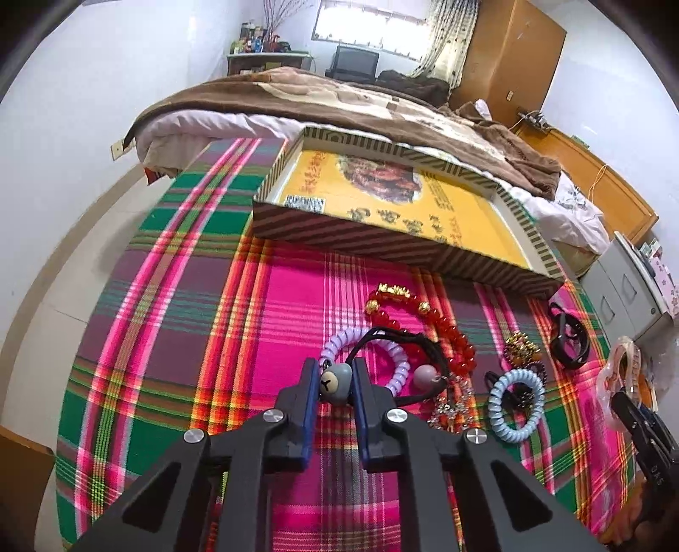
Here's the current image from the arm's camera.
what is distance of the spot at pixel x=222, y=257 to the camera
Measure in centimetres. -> It's about 18.3cm away.
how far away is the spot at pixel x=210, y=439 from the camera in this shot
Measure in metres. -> Close to 0.063m.
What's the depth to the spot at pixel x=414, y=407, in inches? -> Somewhere near 5.4in.
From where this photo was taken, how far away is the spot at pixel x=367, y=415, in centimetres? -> 7.6cm from the camera.
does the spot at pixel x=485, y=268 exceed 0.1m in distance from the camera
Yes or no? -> yes
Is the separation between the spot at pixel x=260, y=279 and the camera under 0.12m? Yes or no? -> no
